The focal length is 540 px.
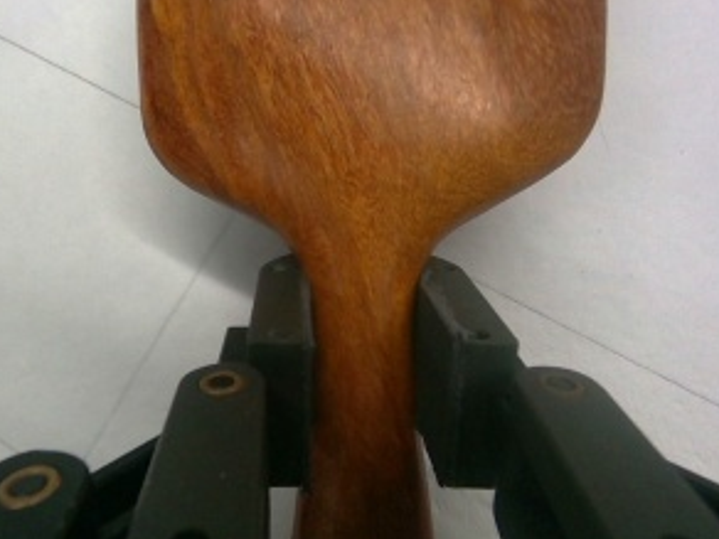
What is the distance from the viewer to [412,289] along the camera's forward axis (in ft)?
0.285

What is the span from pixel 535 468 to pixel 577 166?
0.095 m

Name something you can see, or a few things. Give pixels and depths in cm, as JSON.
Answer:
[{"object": "wooden brush", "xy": [365, 136], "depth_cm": 8.0}]

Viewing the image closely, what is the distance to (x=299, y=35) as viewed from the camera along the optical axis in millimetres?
77

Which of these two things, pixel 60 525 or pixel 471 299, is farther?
pixel 471 299

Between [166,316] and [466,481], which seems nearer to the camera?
[466,481]

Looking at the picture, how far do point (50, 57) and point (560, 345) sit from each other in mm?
154

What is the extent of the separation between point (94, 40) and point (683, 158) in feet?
0.514

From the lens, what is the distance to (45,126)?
0.138 m

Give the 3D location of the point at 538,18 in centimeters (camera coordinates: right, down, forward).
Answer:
(2.6, -3.6, 8.0)

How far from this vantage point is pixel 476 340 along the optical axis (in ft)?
0.237

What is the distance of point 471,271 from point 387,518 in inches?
2.66

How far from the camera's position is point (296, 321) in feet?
0.251

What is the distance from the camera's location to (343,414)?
0.270 feet

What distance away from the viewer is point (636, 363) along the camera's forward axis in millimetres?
130

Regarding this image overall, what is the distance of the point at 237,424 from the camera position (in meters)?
0.061

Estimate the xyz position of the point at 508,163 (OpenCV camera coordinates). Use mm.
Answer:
(22, -16, 83)

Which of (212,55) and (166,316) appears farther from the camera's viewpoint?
(166,316)
